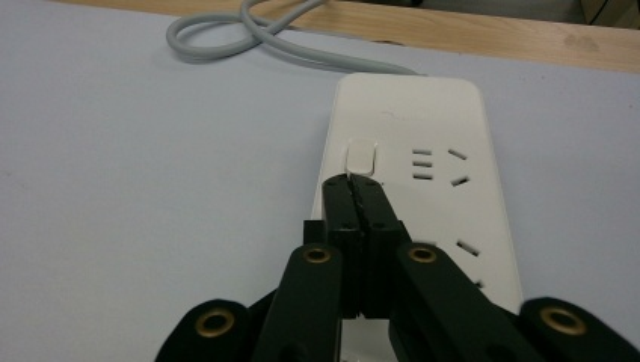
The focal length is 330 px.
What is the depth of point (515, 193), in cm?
15.5
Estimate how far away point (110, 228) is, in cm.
15.3
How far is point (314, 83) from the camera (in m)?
0.21
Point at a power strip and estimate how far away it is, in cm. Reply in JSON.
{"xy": [409, 139], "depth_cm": 14.0}
